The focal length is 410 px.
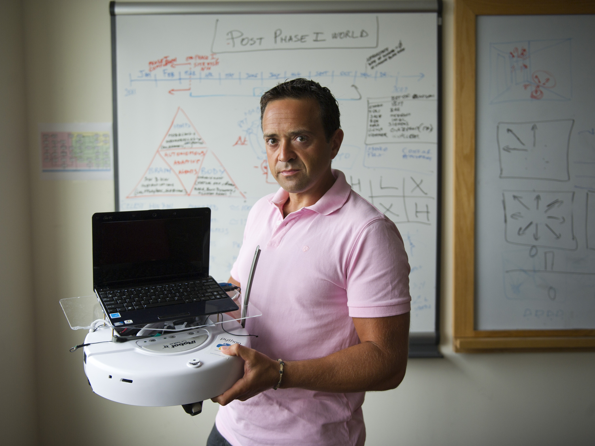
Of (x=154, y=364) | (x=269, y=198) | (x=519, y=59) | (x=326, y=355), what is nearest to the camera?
(x=154, y=364)

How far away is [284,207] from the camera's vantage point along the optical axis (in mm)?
1034

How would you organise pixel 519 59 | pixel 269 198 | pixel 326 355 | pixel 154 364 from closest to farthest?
pixel 154 364 < pixel 326 355 < pixel 269 198 < pixel 519 59

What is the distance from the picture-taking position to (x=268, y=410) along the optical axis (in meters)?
0.89

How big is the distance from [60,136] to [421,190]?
5.06ft

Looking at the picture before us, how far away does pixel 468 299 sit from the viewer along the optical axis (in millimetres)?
1725

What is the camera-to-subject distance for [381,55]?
5.51ft

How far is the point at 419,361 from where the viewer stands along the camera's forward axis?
1770mm

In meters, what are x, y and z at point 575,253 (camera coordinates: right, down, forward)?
(1.17, 0.13, 1.71)

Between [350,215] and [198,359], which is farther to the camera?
[350,215]

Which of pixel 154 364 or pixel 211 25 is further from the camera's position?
pixel 211 25

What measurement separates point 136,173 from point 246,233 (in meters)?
0.86

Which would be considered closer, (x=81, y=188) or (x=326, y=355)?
(x=326, y=355)

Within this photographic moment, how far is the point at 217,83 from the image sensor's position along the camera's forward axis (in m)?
1.70

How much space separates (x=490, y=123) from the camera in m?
1.68

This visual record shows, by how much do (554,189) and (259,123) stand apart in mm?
1261

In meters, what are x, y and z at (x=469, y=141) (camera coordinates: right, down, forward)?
(0.71, -0.34, 1.68)

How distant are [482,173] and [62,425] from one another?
6.99 feet

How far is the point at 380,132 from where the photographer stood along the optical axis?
171 centimetres

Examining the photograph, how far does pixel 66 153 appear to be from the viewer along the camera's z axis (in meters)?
1.72

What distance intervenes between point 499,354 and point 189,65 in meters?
1.82

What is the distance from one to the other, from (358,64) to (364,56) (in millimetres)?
41

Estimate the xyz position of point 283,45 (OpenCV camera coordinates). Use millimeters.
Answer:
(-60, -739, 1685)
